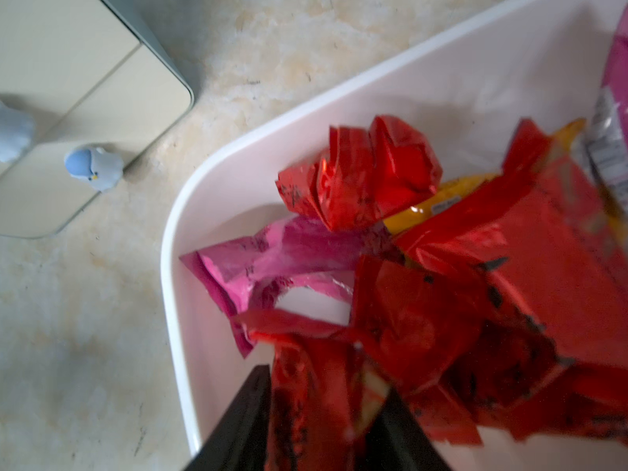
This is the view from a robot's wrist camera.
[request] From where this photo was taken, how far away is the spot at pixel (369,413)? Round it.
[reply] Somewhere near 7 centimeters.
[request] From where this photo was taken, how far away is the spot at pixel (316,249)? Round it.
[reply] Somewhere near 12 centimeters.
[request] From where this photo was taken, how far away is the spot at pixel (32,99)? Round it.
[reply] Somewhere near 14 centimeters.
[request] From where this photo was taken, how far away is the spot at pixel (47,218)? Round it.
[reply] Somewhere near 19 centimeters.
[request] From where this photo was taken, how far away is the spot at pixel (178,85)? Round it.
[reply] Somewhere near 18 centimeters.
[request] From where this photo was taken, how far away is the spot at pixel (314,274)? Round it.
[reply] Somewhere near 11 centimeters.
